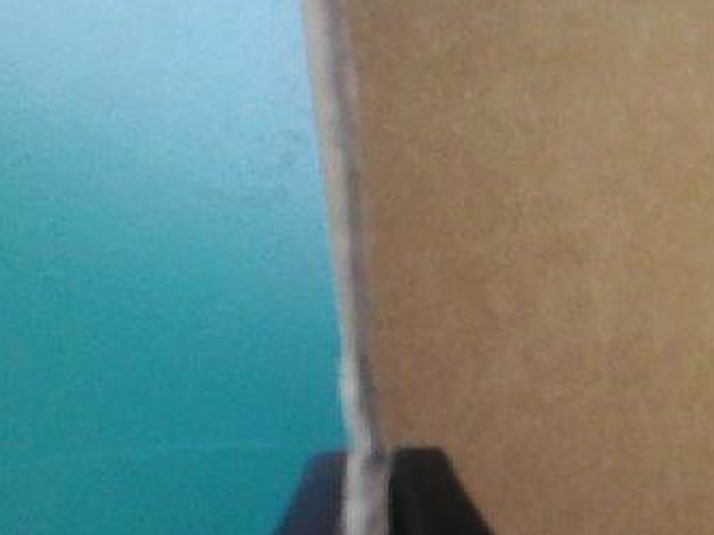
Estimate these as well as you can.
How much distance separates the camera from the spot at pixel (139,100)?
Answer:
Maybe 0.35 metres.
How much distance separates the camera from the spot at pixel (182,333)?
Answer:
Maybe 0.35 metres.
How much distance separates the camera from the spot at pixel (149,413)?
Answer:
Maybe 0.35 metres.
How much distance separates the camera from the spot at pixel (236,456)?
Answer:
Maybe 0.34 metres.
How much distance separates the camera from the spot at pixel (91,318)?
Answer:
Maybe 0.36 metres.
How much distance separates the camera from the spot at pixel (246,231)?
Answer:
Maybe 0.34 metres.
